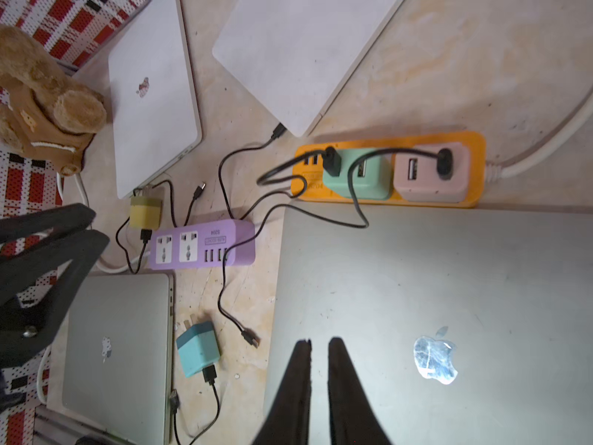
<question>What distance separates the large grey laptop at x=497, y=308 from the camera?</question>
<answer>16.4 cm</answer>
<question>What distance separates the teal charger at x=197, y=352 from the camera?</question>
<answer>29.9 cm</answer>
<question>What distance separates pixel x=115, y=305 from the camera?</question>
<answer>43.0 cm</answer>
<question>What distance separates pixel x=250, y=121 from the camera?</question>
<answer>32.8 cm</answer>
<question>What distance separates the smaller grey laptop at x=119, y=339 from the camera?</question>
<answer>41.3 cm</answer>
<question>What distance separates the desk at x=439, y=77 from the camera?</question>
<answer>21.0 cm</answer>
